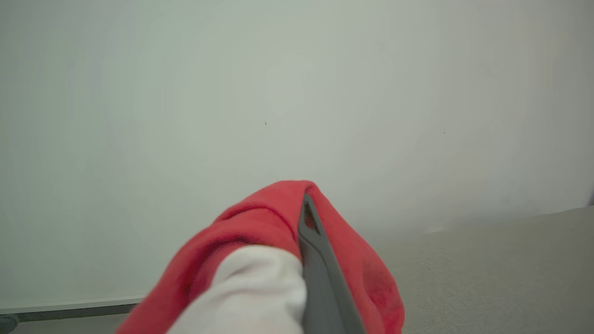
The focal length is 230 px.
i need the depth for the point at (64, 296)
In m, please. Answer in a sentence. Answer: The point at (64, 296) appears at a camera distance of 0.705 m.
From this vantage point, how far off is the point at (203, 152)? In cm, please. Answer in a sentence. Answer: Measured from the camera, the point at (203, 152) is 61.3 cm away.
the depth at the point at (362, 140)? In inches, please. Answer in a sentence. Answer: In this image, the depth of the point at (362, 140) is roughly 25.8 in.
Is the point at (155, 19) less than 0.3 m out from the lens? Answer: nope
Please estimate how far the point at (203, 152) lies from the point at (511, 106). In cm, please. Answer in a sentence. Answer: Measured in 3D, the distance from the point at (203, 152) to the point at (511, 106) is 93.9 cm.
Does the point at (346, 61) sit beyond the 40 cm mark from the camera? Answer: yep
